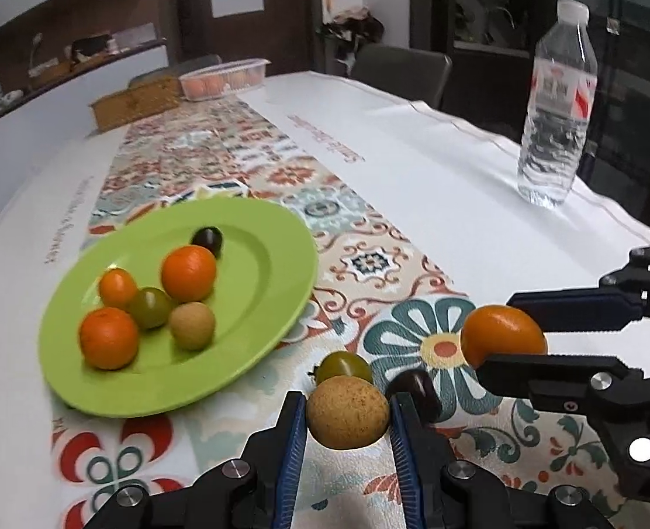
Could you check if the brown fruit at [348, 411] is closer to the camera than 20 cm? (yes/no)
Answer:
Yes
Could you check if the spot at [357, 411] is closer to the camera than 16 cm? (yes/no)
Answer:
Yes
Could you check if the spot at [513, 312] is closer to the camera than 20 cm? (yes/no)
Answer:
Yes
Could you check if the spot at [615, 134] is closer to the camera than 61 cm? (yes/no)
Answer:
No
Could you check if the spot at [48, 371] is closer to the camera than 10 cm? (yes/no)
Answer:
No
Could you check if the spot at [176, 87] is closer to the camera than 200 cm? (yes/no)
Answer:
Yes
